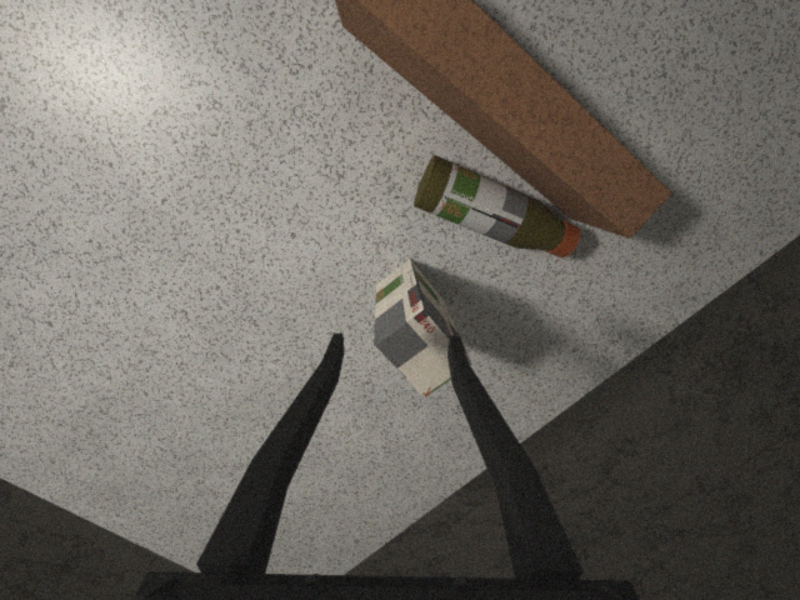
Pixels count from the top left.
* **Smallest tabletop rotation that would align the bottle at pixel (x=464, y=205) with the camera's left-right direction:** 22°
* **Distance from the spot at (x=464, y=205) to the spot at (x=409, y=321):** 11.1cm
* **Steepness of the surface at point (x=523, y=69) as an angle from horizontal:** 0°
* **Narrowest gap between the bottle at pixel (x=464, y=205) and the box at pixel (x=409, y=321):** 4.7cm
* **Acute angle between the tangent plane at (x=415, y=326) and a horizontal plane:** 0°
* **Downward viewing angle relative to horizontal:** 68°
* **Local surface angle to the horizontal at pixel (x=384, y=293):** 90°
